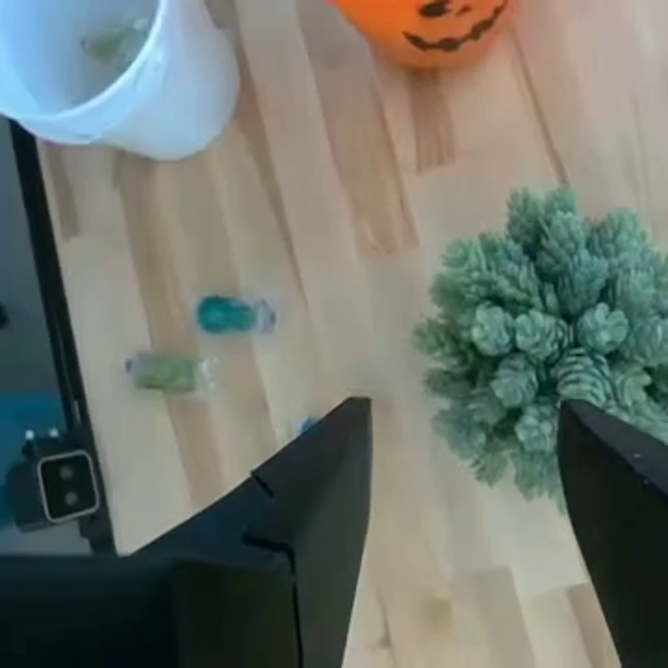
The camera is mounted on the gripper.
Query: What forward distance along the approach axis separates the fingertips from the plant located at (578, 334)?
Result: 0.147 m
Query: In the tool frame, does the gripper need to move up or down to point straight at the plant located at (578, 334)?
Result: down
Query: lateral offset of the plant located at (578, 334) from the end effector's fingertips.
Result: 0.055 m right
